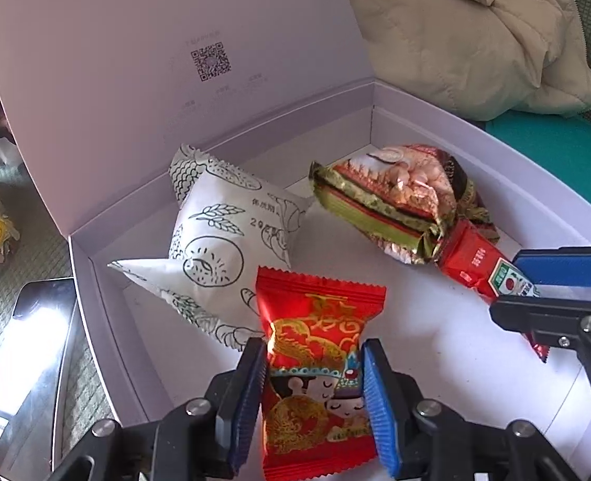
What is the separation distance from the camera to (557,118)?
293 millimetres

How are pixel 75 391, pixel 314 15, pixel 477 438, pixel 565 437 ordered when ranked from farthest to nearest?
pixel 314 15, pixel 75 391, pixel 565 437, pixel 477 438

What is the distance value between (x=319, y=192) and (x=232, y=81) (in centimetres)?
8.1

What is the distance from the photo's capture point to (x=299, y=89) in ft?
0.602

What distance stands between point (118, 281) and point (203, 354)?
7.1cm

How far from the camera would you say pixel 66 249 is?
0.663ft

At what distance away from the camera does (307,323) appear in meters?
0.113

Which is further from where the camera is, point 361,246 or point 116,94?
point 361,246

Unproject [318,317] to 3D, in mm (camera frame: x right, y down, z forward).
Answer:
(8, 28, 116)

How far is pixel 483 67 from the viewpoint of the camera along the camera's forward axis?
22.5 cm

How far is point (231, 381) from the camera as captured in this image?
0.298 feet

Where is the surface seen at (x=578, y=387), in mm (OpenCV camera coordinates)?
(151, 76, 108)

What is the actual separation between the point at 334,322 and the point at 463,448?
2.62 inches

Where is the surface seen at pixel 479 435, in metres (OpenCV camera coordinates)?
(0.049, 0.052, 0.065)

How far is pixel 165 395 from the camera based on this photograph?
0.132 m

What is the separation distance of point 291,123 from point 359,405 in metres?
0.159

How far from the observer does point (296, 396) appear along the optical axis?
0.346 feet

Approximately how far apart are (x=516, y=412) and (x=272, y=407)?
0.117 m

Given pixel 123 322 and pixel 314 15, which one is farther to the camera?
pixel 314 15

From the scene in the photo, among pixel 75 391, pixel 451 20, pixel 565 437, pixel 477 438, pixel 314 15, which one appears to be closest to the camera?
pixel 477 438

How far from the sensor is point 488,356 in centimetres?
13.2

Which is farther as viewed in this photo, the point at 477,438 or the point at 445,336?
the point at 445,336

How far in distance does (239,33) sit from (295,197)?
10.2cm
